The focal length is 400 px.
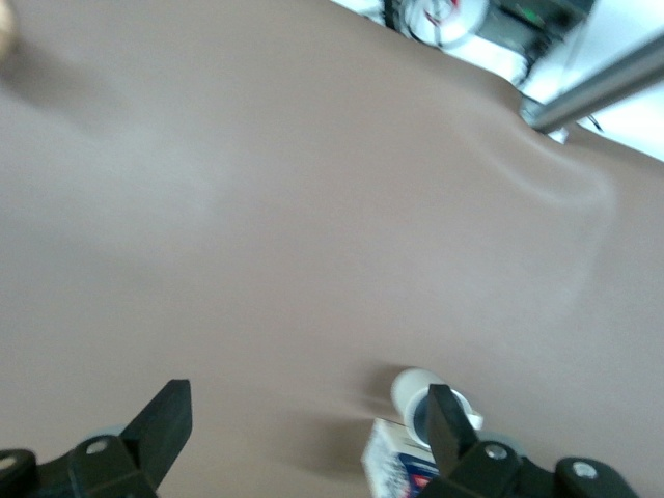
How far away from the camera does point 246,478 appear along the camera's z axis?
59.0 cm

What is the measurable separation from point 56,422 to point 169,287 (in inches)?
9.79

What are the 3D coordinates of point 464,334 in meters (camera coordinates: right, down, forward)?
(0.199, 0.125, 0.618)

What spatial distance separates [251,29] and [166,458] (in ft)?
2.01

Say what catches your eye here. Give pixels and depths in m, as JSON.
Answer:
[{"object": "small dark blue milk carton", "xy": [400, 469], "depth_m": 0.486}]

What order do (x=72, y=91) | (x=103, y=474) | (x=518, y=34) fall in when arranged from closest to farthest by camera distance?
(x=103, y=474)
(x=72, y=91)
(x=518, y=34)

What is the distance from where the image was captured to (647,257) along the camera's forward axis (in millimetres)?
645

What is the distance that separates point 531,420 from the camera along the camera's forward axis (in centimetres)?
62.6

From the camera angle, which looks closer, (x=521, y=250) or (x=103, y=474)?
(x=103, y=474)

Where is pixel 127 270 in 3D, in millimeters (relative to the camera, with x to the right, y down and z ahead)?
(-300, 24, 577)

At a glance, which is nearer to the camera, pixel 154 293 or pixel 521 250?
pixel 154 293

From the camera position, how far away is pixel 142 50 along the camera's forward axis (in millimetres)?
578

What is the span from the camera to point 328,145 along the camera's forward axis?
60.1cm

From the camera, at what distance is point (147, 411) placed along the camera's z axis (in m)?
0.12

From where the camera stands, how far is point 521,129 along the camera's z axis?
2.056 ft

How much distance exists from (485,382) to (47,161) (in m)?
0.72

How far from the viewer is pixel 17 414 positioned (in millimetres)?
565

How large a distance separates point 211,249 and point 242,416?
0.25 meters
